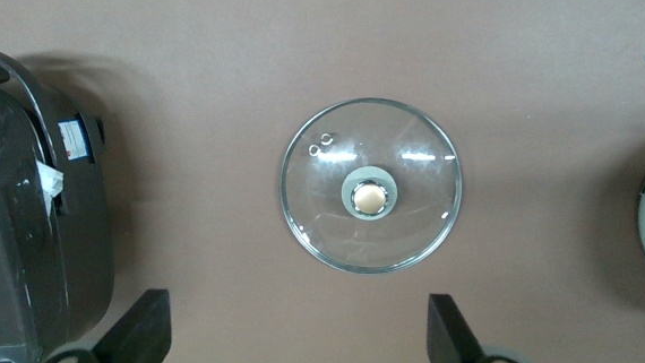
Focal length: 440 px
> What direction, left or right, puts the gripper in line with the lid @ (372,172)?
right
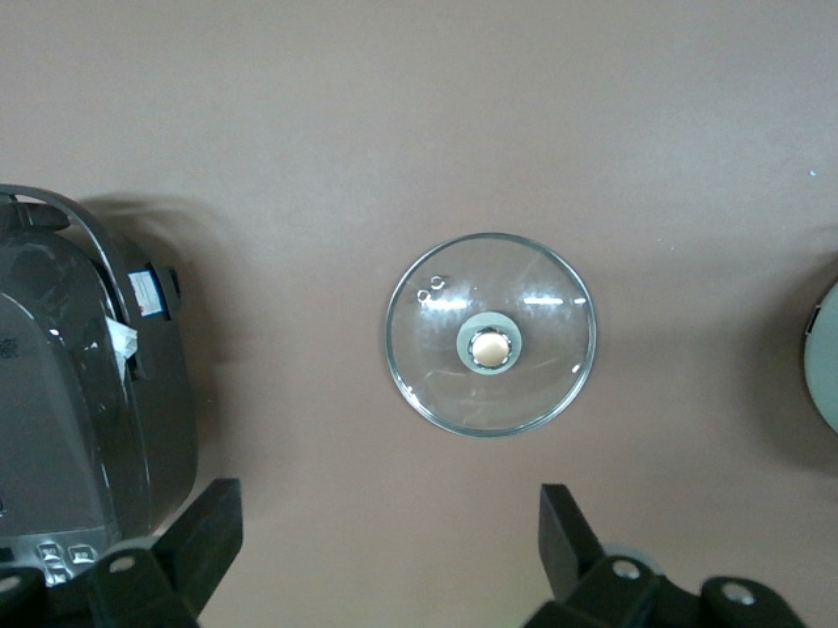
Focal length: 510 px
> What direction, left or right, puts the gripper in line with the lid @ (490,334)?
right
